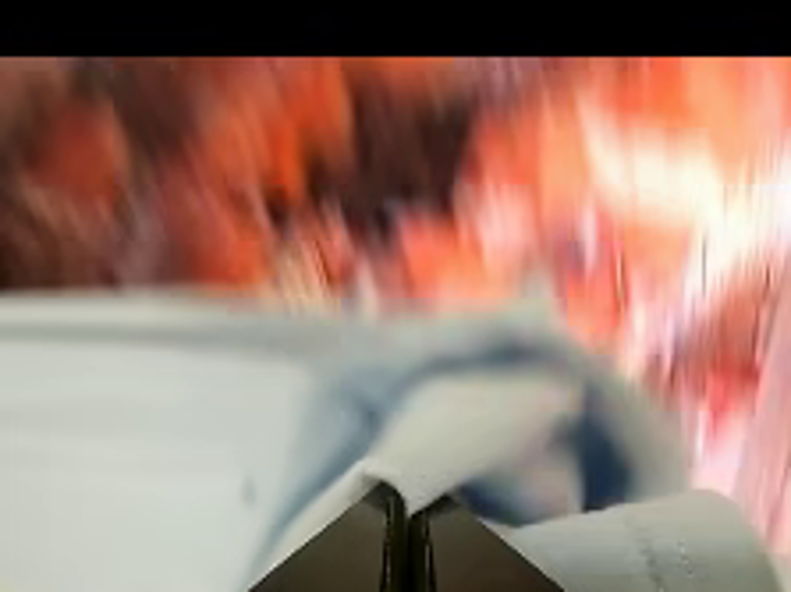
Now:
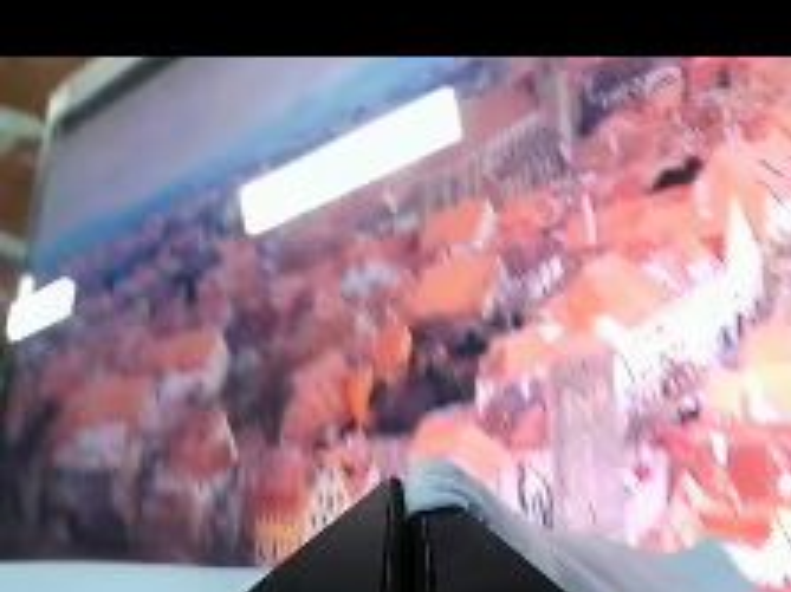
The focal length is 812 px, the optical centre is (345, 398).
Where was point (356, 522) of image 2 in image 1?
on the gripper
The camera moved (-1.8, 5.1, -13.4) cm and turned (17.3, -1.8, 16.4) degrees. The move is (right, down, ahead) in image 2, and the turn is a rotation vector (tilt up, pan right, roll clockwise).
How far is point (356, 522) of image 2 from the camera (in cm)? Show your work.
Same point in image 1: it moves with the camera, so can't triangulate
Depth by eye ≈ 14.9 cm
